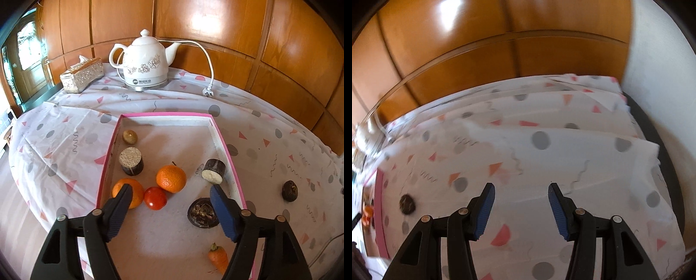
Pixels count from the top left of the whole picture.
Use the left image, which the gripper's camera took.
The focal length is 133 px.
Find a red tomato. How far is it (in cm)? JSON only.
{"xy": [155, 198], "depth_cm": 15.3}
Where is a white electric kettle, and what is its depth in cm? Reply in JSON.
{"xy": [144, 64], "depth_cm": 31.1}
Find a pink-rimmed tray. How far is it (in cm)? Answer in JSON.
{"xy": [222, 142], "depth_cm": 21.3}
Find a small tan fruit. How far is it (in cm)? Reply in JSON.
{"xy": [130, 136], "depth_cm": 21.8}
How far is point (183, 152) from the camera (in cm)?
22.9
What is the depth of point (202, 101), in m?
0.30
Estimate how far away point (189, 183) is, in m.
0.19
